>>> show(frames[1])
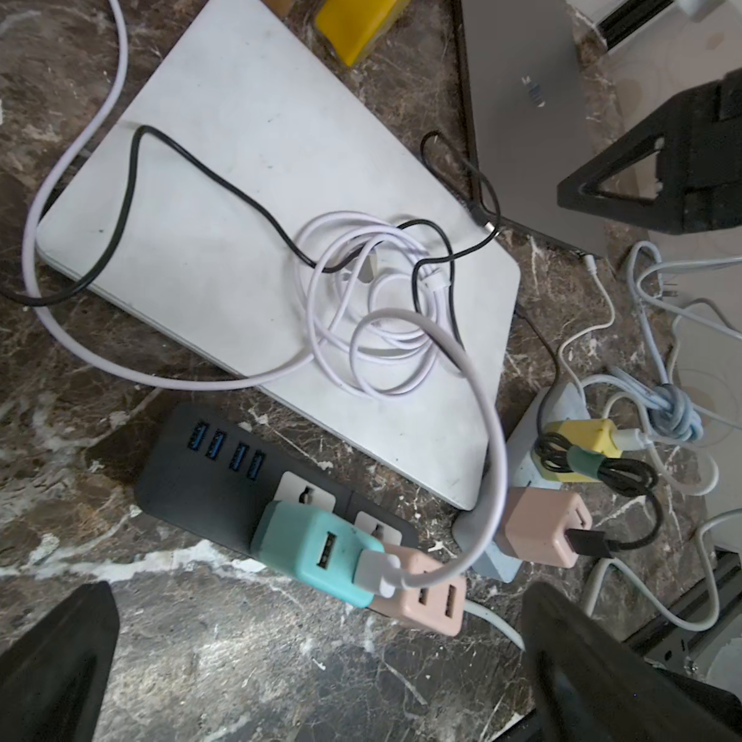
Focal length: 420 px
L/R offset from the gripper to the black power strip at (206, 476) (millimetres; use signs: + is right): -48
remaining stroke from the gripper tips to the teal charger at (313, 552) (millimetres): 50
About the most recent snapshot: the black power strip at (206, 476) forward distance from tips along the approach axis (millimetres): 85
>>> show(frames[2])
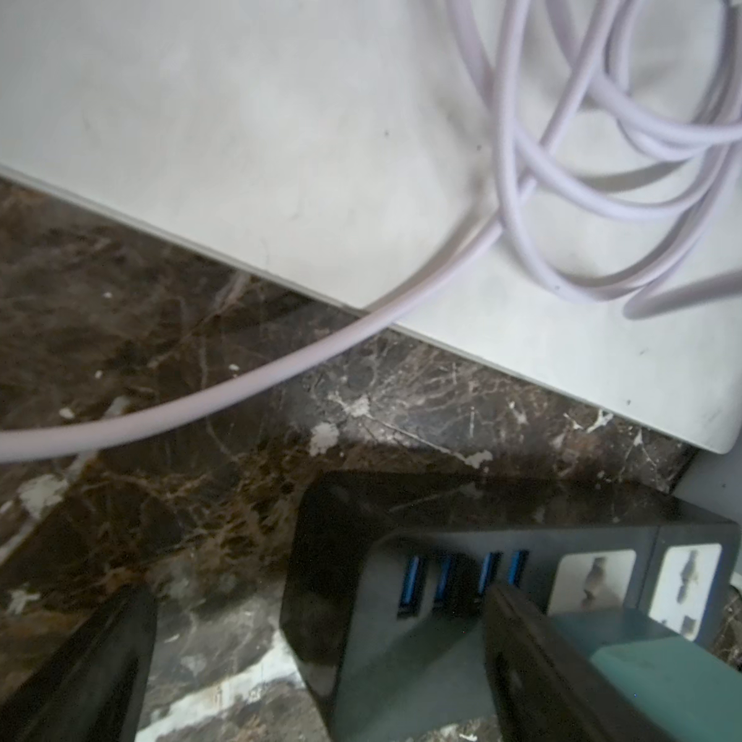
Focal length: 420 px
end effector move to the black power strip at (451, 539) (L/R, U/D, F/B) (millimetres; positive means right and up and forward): [30, 16, 4]
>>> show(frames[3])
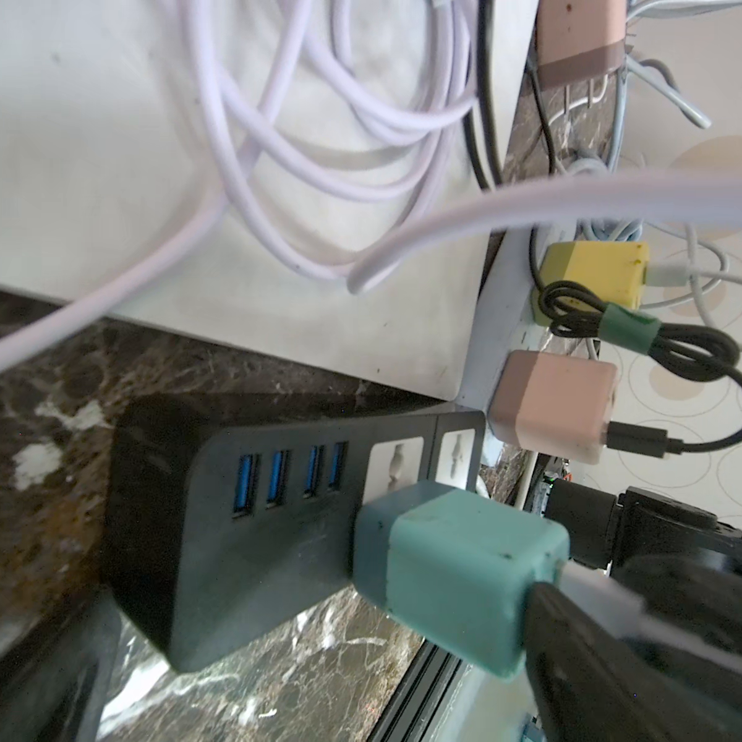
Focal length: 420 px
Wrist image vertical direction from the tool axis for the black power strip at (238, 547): up
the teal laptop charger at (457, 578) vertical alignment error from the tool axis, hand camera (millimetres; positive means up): 3
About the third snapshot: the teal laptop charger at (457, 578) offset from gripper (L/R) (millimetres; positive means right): 34
